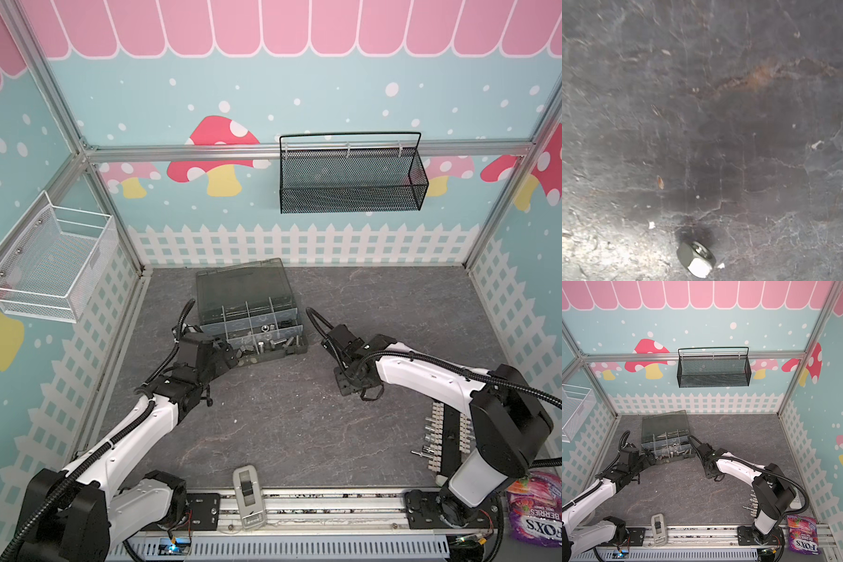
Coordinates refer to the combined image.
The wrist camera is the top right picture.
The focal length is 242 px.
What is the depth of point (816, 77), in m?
0.146
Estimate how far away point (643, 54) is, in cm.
12.9
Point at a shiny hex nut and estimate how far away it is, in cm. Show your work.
Location: (695, 258)
Opposite edges: (679, 244), (711, 271)
Size in pixels = √((711 − 679)² + (271 − 244)²) = 42 px
Actual size ≈ 2.2 cm
Distance = focal length × actual size / size in pixels = 242 × 2.2 / 42 = 12.7 cm
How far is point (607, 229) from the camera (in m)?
0.142
